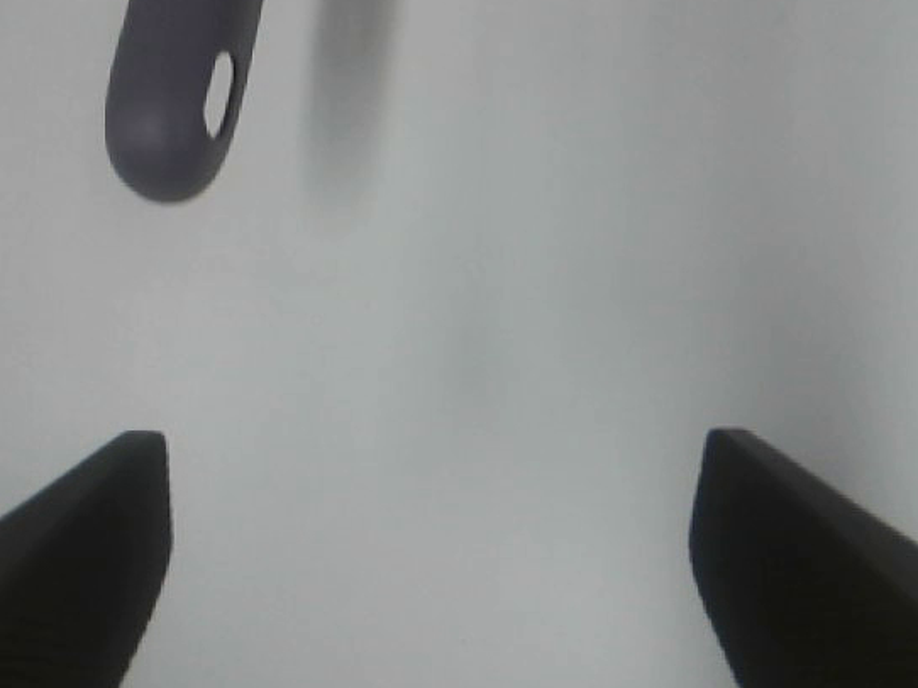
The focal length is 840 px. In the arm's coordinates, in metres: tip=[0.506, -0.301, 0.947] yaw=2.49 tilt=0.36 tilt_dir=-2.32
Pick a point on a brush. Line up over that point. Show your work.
Brush: pixel (188, 33)
Going straight down, the gripper lands at: (399, 344)
Offset right in the image ≈ -0.056 m
Offset up in the image ≈ 0.088 m
Image right, in the arm's axes = (cos(yaw), sin(yaw)) = (cos(2.49), sin(2.49)) = (-0.795, 0.606)
Image up, in the arm's axes = (-sin(yaw), cos(yaw)) = (-0.606, -0.795)
Move = offset right × image right + offset up × image up = -0.056 × (-0.795, 0.606) + 0.088 × (-0.606, -0.795) = (-0.009, -0.104) m
Goal = tip + move = (0.506, -0.301) + (-0.009, -0.104) = (0.497, -0.405) m
Distance to move = √((-0.009)² + (-0.104)²) = 0.104 m
Lined up before the move (within 0.02 m)? 0.104 ≥ 0.02, so no
